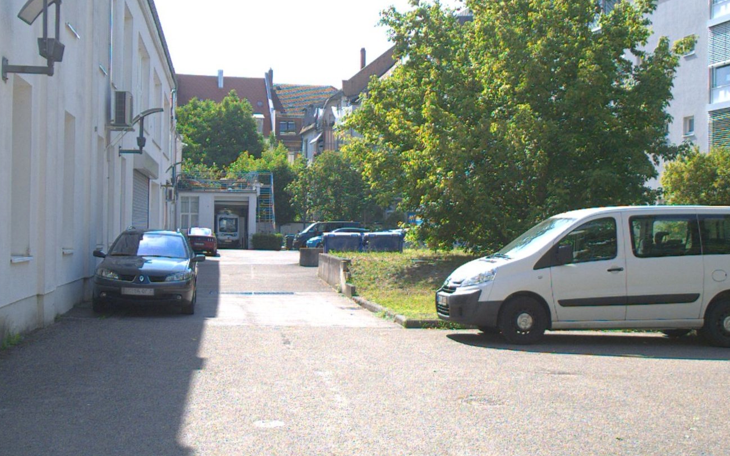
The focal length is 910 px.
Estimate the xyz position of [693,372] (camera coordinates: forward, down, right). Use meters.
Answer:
(10.15, 1.49, 3.56)

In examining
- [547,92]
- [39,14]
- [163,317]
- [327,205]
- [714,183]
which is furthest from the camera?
[327,205]

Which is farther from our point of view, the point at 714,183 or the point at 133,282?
the point at 714,183

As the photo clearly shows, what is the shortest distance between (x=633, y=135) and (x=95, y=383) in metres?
15.2

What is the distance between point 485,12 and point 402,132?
3.76 metres

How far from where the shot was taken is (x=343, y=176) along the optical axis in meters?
70.2

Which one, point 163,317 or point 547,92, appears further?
point 547,92

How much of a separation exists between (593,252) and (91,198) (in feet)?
30.6

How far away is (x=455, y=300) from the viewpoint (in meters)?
13.0

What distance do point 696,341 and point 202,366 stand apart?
777cm

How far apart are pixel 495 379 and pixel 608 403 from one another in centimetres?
149

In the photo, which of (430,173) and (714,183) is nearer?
(430,173)

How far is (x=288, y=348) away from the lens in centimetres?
1147

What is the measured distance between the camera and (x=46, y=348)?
10.7m

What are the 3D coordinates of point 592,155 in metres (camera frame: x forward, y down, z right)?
(21.11, -1.60, 5.19)

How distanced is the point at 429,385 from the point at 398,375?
0.60 meters

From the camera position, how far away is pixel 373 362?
10.3 meters

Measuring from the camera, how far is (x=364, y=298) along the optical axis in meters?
19.6

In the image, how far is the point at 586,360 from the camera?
1090 centimetres

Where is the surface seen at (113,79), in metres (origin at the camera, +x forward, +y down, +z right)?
(21.46, -3.41, -6.05)

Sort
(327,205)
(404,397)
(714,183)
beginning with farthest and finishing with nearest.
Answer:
(327,205) → (714,183) → (404,397)

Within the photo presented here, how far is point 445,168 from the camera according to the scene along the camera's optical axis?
70.5 ft

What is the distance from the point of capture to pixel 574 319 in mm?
12934
